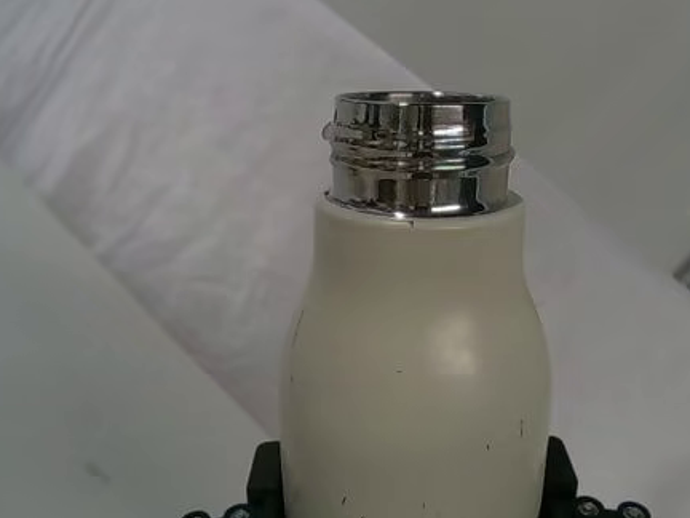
what is distance of the cream-white thermos @ (417, 382) to the camera
Measure in millimeters.

around 129 mm

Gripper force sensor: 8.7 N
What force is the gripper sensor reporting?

The gripper force sensor reports 8.7 N.

what is distance of the spot at pixel (348, 469) to the camera
Measure in millimeters.

around 138 mm

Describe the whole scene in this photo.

A cream-coloured bottle without its lid stands in the foreground, with a few small dark scuffs on its body. Black gripper parts are visible on both sides of it near the bottom of the view. The rest of the scene is plain and mostly empty.

Distance of the spot at pixel (117, 146) from the lens in millimeters?

around 665 mm

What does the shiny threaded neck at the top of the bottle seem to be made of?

Polished metal

how far away is the spot at pixel (559, 470) from the spot at pixel (205, 334)
Measure in millimeters.

around 515 mm

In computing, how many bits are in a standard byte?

Eight bits

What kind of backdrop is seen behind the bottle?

Plain pale surfaces, partly wrinkled

